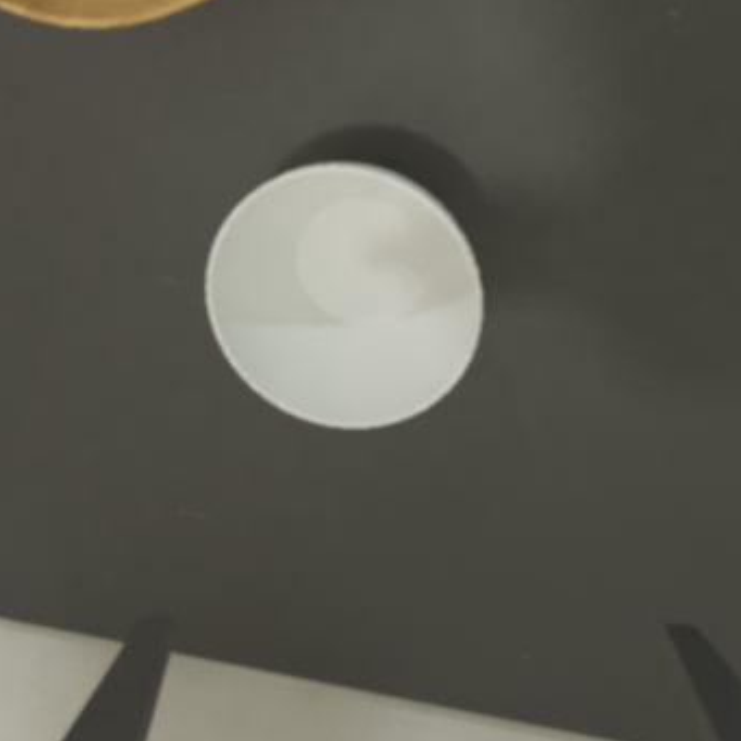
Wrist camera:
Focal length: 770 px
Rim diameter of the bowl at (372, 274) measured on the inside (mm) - 84 millimeters
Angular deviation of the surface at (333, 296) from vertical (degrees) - 90 deg
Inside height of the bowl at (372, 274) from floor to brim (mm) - 40 millimeters
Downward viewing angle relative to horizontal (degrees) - 61 deg
